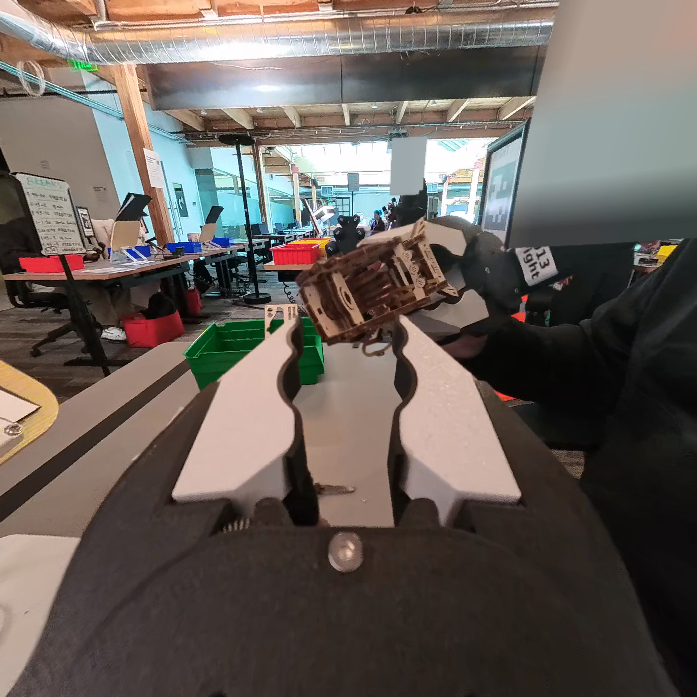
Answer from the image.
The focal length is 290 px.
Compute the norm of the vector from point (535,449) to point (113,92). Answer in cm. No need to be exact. About 733 cm
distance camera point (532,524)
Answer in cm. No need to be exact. About 6 cm
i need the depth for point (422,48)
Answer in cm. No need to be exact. About 298 cm
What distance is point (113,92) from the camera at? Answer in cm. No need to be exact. About 472 cm
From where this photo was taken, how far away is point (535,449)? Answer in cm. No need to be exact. About 7 cm
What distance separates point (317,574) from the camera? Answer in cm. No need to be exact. About 5 cm
